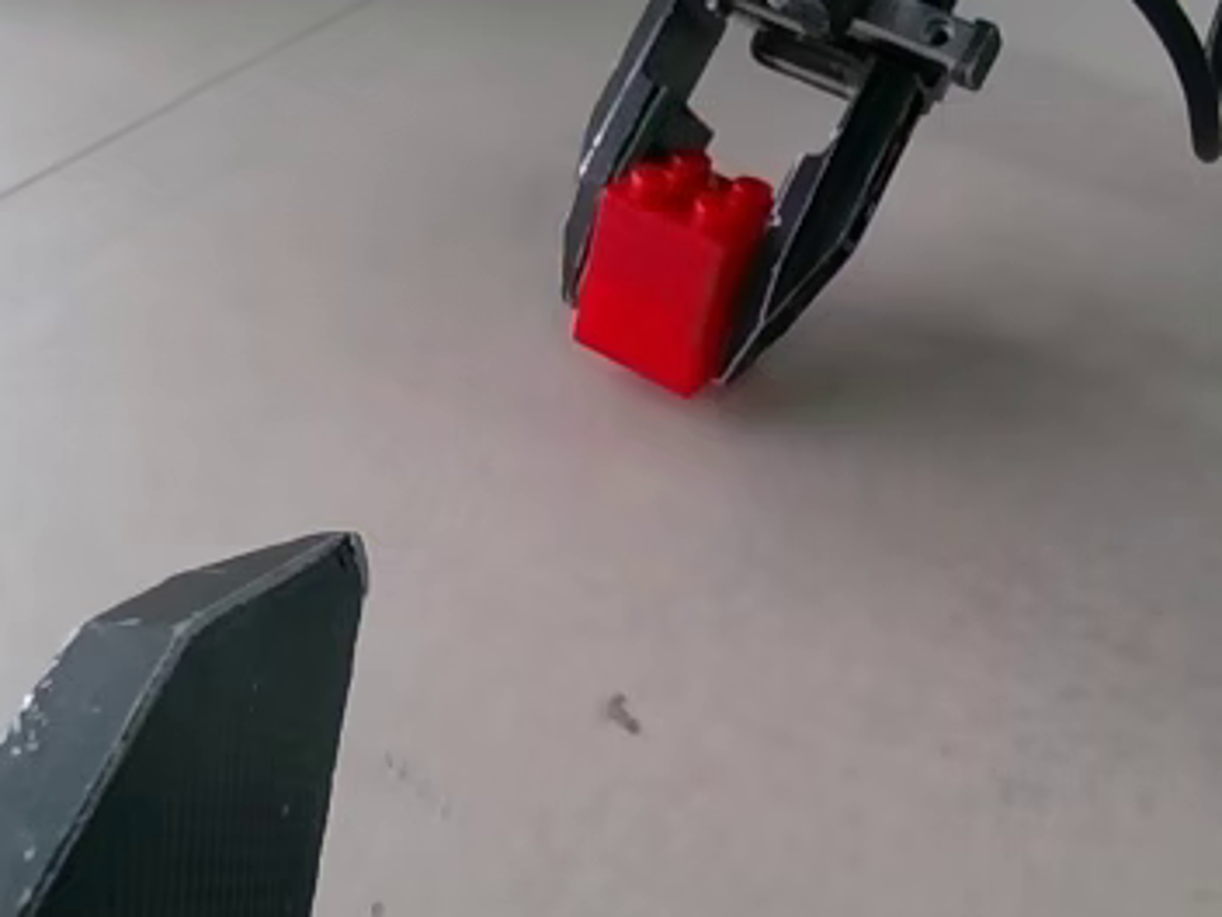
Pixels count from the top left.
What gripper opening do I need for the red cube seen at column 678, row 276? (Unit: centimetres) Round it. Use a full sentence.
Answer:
The red cube seen at column 678, row 276 is approximately 3 centimetres in width.
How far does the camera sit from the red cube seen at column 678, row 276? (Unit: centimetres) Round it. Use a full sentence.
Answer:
The range from the camera to the red cube seen at column 678, row 276 is 28 centimetres.
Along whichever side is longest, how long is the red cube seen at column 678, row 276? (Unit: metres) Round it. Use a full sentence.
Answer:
Measured end to end, the red cube seen at column 678, row 276 is approximately 0.05 metres.
